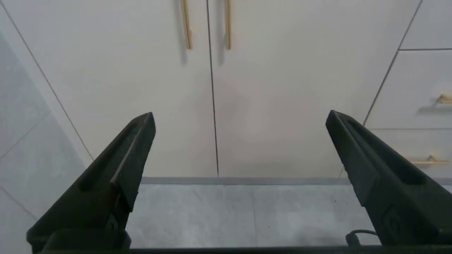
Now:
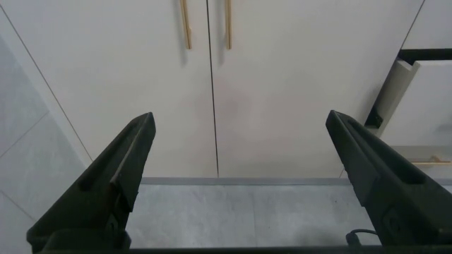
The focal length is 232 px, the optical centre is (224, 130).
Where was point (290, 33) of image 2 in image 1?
[289, 34]
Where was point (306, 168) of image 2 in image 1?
[305, 168]
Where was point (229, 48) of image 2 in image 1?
[228, 48]
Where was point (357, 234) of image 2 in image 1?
[356, 235]
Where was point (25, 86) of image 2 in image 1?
[27, 86]
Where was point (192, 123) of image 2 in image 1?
[192, 123]
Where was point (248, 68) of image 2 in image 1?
[248, 68]
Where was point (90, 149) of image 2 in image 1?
[91, 149]
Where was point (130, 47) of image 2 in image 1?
[131, 48]
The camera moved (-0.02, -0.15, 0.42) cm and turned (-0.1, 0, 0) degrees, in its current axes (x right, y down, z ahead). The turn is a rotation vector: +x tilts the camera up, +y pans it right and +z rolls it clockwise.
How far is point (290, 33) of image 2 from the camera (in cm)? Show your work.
Match in image 1: (289, 34)
Lens distortion: small
Without the rotation = (289, 34) rotated by (0.1, 0, 0) degrees = (289, 34)
Shift in x = 289 - 290 = -1 px, too small to triangulate
Depth ~ 46.0 cm
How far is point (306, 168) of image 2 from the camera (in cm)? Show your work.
Match in image 1: (305, 168)
Lens distortion: small
Without the rotation = (305, 168) rotated by (0.1, 0, 0) degrees = (305, 168)
Shift in x = 305 - 306 = -1 px, too small to triangulate
Depth ~ 74.0 cm
